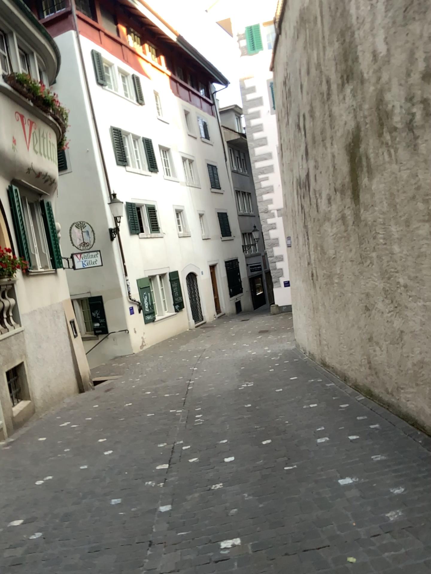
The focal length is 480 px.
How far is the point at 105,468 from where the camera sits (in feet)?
15.0

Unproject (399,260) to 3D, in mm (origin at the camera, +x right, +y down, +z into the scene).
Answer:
(1594, -178, 4098)

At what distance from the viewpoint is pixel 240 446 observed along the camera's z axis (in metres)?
4.57

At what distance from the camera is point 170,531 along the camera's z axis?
3.02 metres

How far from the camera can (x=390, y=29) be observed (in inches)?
143

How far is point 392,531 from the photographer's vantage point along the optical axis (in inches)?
100

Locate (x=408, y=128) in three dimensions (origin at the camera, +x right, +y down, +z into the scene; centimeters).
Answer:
(142, -112, 348)

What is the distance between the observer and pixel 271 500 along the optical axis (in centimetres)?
322

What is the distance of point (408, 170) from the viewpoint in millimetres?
3580

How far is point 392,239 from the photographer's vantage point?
13.6 ft

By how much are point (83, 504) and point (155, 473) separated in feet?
2.35

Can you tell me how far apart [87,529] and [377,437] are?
245 centimetres

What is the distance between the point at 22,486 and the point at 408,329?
12.2 feet

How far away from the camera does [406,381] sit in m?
4.23

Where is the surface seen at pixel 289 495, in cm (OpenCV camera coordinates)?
(51, 146, 323)
